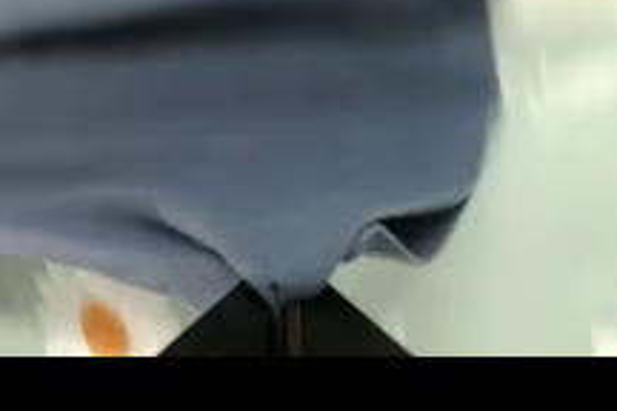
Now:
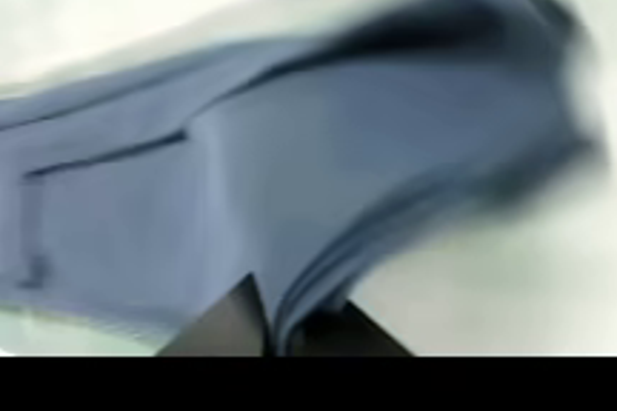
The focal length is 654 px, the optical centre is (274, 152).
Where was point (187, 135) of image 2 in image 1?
out of view
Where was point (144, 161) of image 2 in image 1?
out of view
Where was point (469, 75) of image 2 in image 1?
out of view
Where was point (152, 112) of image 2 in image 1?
out of view
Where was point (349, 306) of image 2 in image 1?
on the gripper
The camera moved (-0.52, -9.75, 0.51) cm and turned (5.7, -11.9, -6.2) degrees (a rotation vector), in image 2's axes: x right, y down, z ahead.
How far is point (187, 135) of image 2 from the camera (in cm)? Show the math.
In image 1: out of view, so can't triangulate
Depth by eye ≈ 32.3 cm
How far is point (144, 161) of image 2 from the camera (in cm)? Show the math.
In image 1: out of view, so can't triangulate
Depth by eye ≈ 34.4 cm
